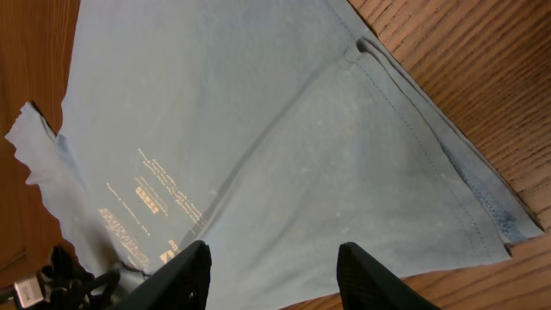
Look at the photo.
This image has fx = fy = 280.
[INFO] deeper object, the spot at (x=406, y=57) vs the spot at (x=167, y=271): spot at (x=406, y=57)
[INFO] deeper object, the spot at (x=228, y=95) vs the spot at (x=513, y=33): spot at (x=228, y=95)
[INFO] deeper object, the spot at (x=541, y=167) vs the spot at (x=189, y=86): spot at (x=189, y=86)
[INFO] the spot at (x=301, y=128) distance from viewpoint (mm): 205
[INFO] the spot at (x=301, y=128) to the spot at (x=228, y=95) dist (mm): 68
